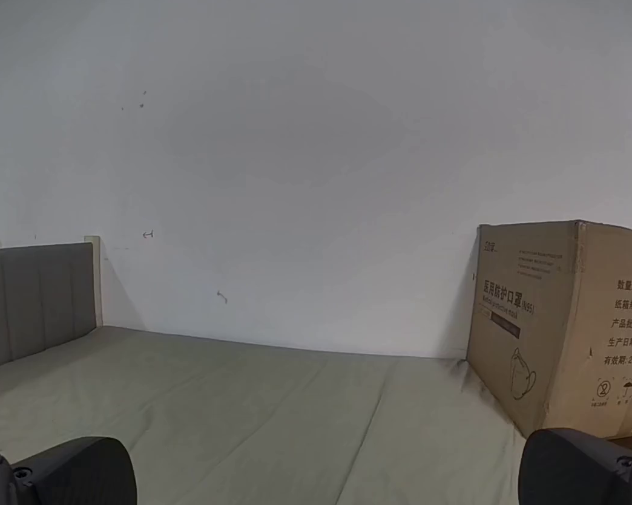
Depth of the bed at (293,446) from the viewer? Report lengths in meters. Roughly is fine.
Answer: The camera is 0.60 m from the bed at (293,446).
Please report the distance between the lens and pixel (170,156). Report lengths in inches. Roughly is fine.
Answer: 50 in or so.
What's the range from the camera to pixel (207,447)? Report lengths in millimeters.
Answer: It's about 571 mm away.
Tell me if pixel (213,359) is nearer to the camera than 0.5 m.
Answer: nope
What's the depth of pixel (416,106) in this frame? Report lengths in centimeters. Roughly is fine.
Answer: Somewhere near 117 cm.
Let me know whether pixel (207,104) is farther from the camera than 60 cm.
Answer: yep
